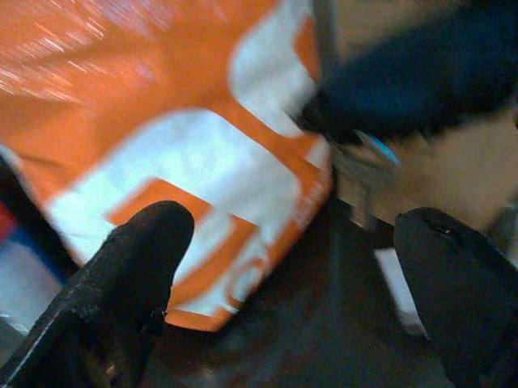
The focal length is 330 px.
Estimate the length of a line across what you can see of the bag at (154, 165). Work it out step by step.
Real span ≈ 33.4 cm
Endpoints: (10, 165), (329, 165)
Span in the image = 329 - 10 = 319 px
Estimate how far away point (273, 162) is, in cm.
33.8
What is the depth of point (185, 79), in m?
0.25
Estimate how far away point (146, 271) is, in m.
0.07
